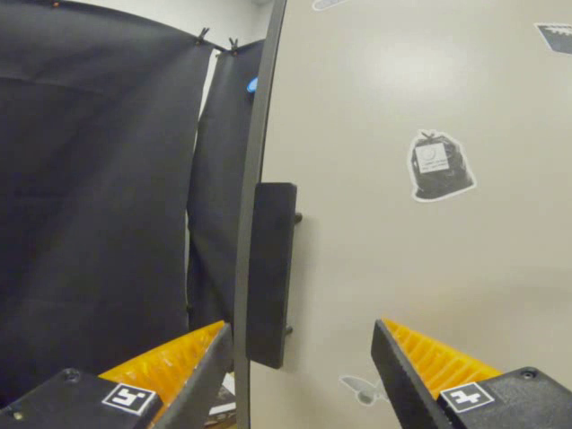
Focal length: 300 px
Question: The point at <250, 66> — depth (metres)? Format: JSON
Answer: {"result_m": 1.021}

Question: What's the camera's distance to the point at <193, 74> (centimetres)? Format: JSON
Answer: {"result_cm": 99.9}

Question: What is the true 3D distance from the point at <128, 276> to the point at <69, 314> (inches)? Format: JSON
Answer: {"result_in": 10.5}

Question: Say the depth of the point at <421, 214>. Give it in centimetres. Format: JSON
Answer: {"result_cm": 16.8}

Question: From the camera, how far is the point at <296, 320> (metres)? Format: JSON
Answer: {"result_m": 0.214}

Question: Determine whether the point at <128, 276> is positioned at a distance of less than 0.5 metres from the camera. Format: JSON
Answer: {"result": false}

